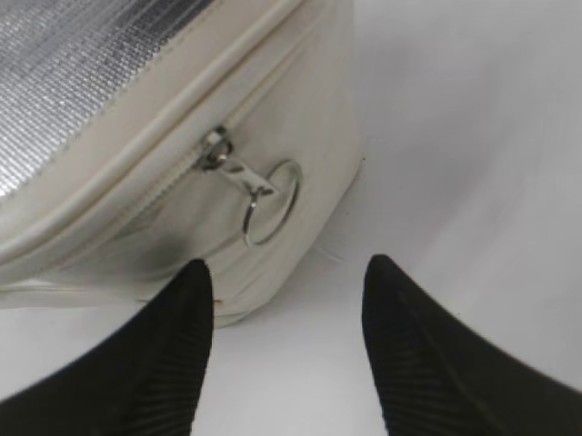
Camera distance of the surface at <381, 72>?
Around 8.9 in.

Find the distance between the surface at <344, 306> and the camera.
Around 7.2 in.

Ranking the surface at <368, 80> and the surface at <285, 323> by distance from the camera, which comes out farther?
The surface at <368, 80>.

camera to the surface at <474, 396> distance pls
Around 2.5 in.

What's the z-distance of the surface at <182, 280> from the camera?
Around 4.1 in.

